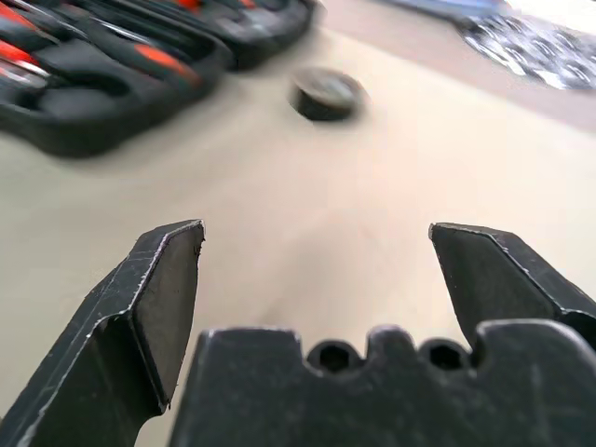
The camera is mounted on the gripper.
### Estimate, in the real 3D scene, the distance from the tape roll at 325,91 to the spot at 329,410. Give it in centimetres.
Around 25.0 cm, point to point.

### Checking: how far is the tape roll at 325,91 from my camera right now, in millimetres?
About 264 mm from the camera.

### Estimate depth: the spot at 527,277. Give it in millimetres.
Close to 65 mm.

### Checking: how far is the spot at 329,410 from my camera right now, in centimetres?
About 4.3 cm from the camera.

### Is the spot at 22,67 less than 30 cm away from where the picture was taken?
yes

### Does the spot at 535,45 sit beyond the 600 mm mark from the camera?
no

